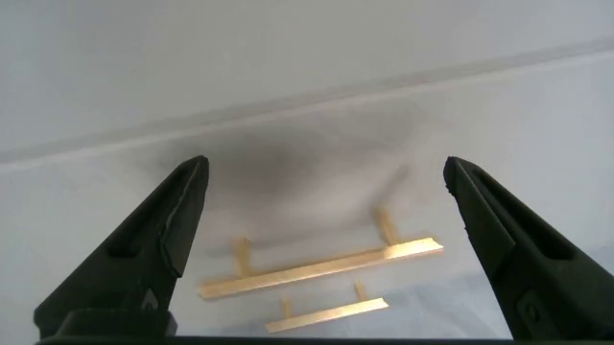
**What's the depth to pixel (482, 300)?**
Roughly 582 mm.

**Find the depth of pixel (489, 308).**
Roughly 575 mm.

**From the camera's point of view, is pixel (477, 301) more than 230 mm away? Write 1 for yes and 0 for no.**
1

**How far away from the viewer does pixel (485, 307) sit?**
Roughly 577 mm.

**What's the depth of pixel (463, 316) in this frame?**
Roughly 571 mm.

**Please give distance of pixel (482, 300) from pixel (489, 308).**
Roughly 17 mm.

